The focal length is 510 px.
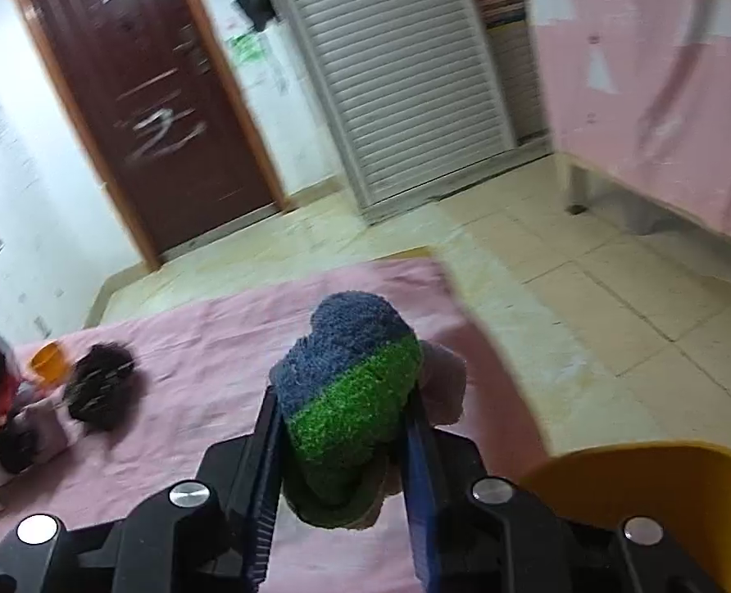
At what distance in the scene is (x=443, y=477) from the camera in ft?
0.280

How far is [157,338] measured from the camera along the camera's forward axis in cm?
39.1

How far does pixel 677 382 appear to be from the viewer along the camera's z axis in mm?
1020

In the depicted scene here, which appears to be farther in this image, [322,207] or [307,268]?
[322,207]

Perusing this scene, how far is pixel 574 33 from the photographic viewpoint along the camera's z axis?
4.159 ft

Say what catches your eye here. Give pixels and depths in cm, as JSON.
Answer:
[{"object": "yellow bin", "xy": [687, 520], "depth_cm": 30.0}]

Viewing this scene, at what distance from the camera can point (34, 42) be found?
190.2 cm

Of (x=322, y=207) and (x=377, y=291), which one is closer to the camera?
(x=377, y=291)

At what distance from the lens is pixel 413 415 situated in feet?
0.342

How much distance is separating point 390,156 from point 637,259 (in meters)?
1.114

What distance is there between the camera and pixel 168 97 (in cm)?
230.1

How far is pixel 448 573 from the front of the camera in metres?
0.068

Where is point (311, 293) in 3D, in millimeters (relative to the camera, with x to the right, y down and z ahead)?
(-40, -2, 365)

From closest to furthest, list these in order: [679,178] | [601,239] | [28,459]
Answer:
[28,459] → [679,178] → [601,239]

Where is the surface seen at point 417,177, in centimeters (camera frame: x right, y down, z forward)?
(23.2, -52.2, 216.6)

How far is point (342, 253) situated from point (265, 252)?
1.536 feet

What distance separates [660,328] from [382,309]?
131.5 cm

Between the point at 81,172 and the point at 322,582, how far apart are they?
8.934 feet
